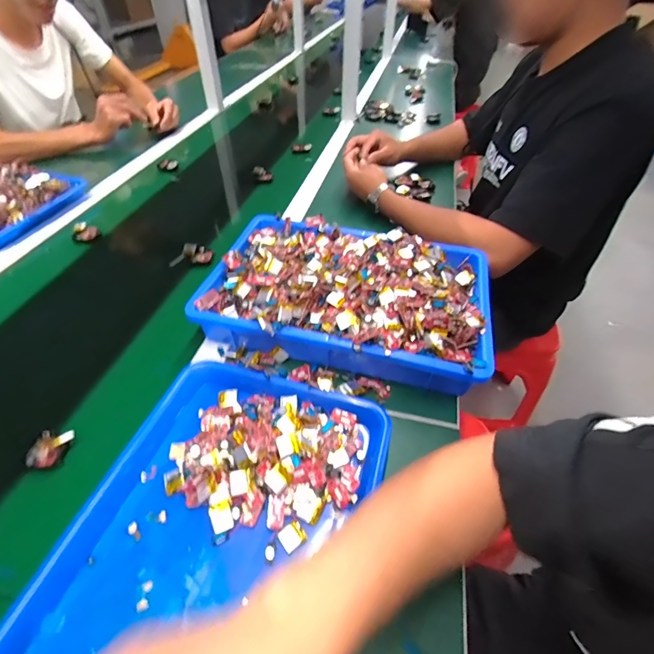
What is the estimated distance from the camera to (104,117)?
2.899ft

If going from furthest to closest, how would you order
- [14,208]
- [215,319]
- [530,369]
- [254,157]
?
1. [254,157]
2. [530,369]
3. [14,208]
4. [215,319]

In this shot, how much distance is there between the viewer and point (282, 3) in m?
1.864

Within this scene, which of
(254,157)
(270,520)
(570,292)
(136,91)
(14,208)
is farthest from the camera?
(254,157)

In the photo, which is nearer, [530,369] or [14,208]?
[14,208]

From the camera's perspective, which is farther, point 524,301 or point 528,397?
point 528,397

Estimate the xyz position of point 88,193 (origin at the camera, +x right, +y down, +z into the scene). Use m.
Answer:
(-0.486, -0.272, 0.760)

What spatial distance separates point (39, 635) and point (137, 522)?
3.69 inches

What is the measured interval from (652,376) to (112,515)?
7.007ft

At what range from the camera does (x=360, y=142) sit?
2.604ft

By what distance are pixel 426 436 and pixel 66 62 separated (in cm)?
131.7

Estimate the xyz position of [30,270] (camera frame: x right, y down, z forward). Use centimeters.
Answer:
(-50.2, -9.5, 63.3)

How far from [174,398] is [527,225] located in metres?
0.660

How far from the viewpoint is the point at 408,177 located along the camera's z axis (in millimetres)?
821

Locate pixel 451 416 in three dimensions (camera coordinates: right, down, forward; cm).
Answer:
(14.5, 10.4, 43.6)

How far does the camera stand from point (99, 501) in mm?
362

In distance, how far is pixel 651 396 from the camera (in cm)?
171.0

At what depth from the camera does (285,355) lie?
47.8 centimetres

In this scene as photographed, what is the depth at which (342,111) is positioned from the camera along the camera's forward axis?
111.4 centimetres

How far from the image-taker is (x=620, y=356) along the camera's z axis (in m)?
1.702

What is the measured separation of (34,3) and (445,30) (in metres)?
1.743

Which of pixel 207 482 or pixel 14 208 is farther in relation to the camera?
pixel 14 208

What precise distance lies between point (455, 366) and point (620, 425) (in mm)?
160
